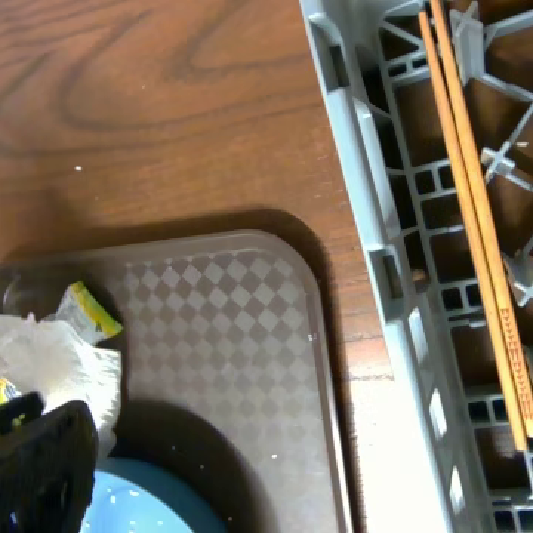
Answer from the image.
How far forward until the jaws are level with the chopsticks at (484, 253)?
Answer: 0.16 metres
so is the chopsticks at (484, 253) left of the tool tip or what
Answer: no
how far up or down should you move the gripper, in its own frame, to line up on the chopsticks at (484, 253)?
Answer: down 0.03 metres
